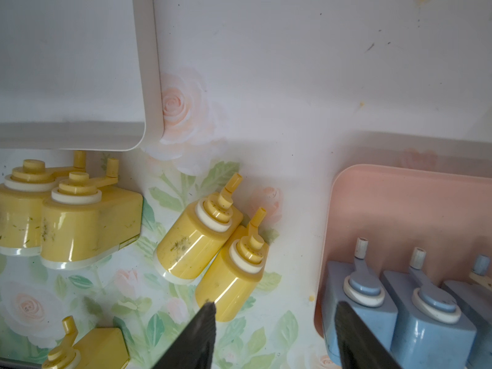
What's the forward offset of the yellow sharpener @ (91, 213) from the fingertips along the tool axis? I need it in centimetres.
10.3 centimetres
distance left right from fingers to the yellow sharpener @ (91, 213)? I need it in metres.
Left by 0.177 metres
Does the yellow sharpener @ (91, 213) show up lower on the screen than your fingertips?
No
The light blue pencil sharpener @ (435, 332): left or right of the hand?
Right
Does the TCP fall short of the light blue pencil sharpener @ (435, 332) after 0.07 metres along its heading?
No
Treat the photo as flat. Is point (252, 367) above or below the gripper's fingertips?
Below
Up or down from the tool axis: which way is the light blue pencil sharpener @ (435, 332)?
Down
